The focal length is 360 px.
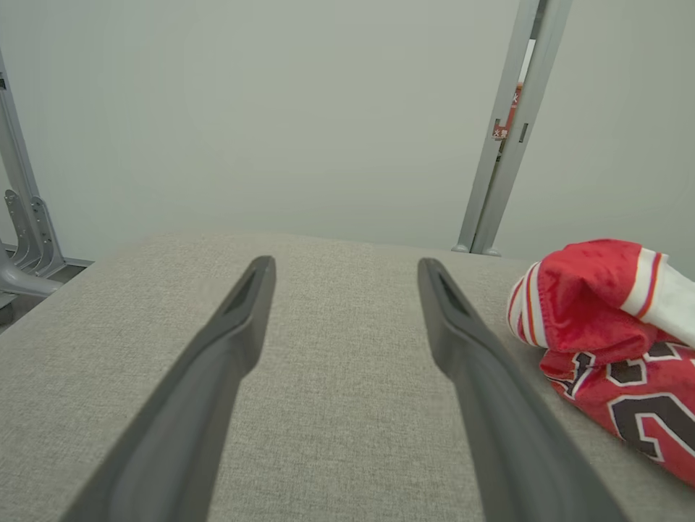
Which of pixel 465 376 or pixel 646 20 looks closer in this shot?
pixel 465 376

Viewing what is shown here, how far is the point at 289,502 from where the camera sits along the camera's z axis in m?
0.192

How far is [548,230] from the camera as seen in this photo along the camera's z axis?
2.489ft

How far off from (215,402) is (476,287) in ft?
1.174

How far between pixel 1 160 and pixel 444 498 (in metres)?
1.083

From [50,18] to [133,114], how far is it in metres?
0.219

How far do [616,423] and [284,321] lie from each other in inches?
9.79

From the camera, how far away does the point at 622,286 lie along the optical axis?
0.728ft

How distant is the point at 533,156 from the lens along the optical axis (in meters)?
0.684

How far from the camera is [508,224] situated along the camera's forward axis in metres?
0.759

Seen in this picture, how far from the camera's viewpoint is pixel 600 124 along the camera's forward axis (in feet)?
2.117

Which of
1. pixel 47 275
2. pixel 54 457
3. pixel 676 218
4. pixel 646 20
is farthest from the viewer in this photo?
pixel 47 275

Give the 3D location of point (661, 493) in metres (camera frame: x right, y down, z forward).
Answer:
(0.188, 0.139, 0.210)

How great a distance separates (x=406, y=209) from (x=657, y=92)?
486 mm

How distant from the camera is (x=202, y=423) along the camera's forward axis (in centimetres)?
6.3

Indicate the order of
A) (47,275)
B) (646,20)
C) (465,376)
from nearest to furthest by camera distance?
(465,376)
(646,20)
(47,275)

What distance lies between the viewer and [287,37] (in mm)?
606

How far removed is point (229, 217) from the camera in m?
0.793

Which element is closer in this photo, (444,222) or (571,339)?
(571,339)

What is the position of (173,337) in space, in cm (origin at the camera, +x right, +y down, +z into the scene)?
(-14.3, 6.3, 28.5)

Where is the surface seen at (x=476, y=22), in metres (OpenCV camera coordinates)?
(0.216, -0.400, 0.580)

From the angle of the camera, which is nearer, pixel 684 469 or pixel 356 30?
pixel 684 469

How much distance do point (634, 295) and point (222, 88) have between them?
0.698 metres
